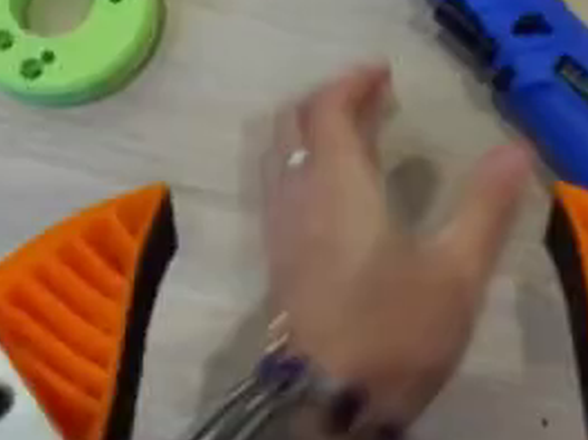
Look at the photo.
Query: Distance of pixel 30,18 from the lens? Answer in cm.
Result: About 38.1 cm
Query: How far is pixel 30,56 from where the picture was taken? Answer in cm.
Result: About 36.1 cm
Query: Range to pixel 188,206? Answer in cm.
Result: About 39.5 cm
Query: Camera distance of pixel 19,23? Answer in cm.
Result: About 36.4 cm
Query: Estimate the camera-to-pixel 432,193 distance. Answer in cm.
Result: About 38.3 cm
